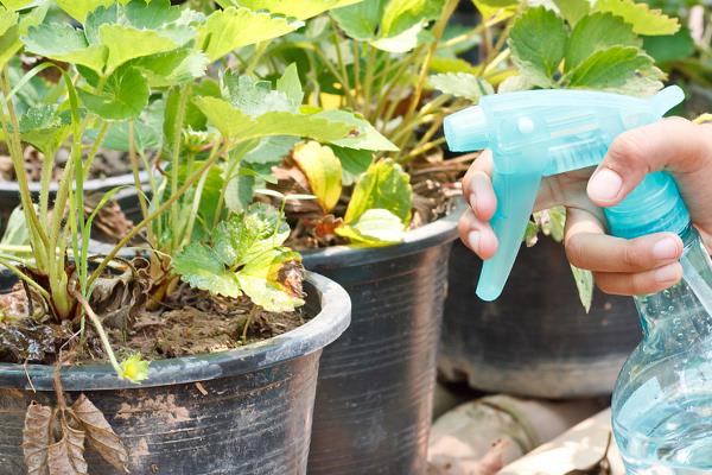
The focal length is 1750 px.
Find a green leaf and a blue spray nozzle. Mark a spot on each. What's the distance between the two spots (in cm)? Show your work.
Green leaf: pixel (268, 122), depth ≈ 86.3 cm
Blue spray nozzle: pixel (559, 150), depth ≈ 81.8 cm
Difference in the image plane ≈ 13.9 cm
Depth difference = 86.3 − 81.8 = 4.5 cm
Straight-line distance = √(difference in the image plane² + depth difference²) = √(13.9² + 4.5²) = 14.6 cm
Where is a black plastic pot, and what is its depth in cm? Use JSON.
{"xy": [534, 330], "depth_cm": 147.5}
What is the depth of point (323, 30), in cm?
124.6
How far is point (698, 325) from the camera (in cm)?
92.0
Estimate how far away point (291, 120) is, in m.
0.859
